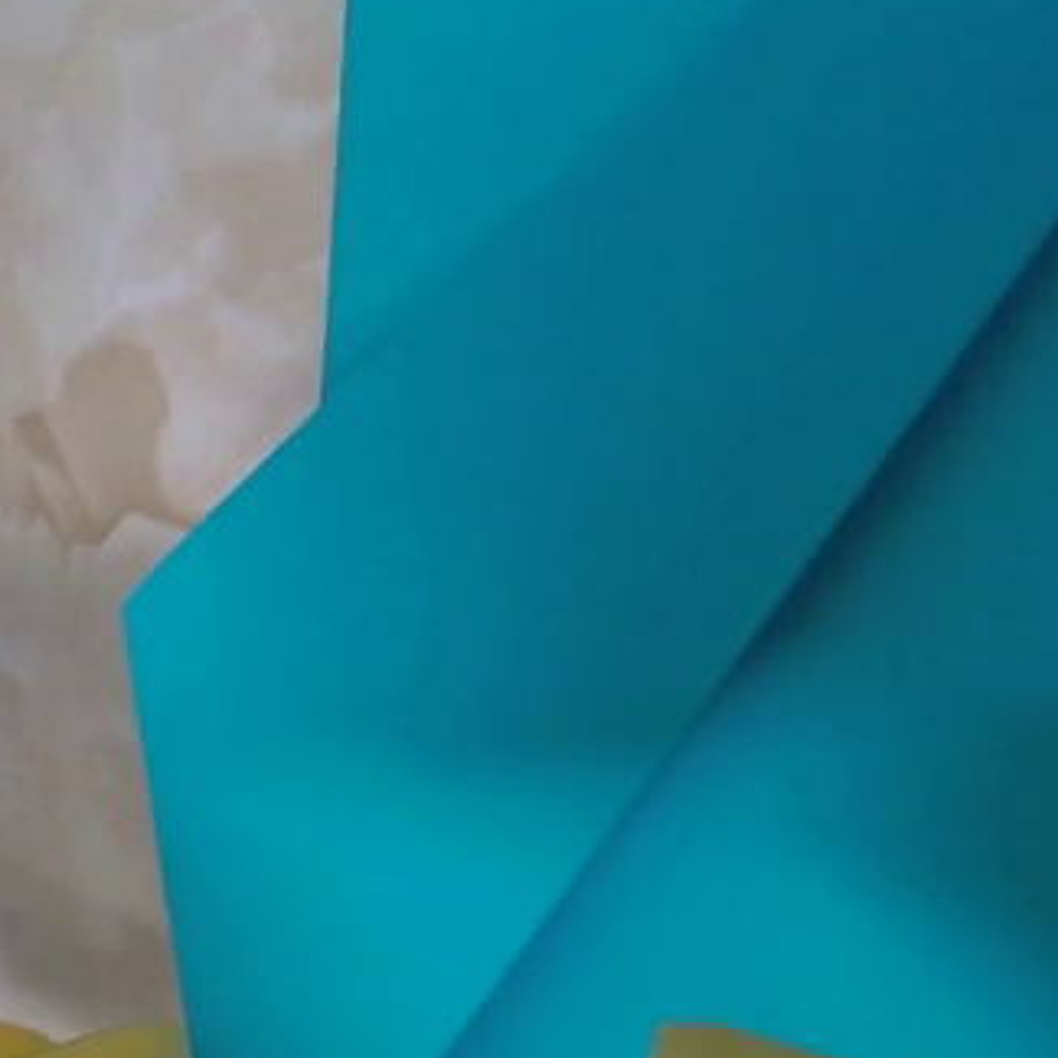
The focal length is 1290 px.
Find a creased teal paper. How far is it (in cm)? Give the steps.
Position in the image: (599, 452)
Endpoints: (367, 364), (749, 633)
Size in pixels = √((749 − 367)² + (633 − 364)²) = 467 px
True size ≈ 4.1 cm
Depth = focal length × true size ÷ size in pixels = 1290 × 4.1 ÷ 467 = 11.3 cm
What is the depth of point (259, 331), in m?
0.147
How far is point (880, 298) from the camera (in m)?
0.095
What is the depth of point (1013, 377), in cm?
9.1
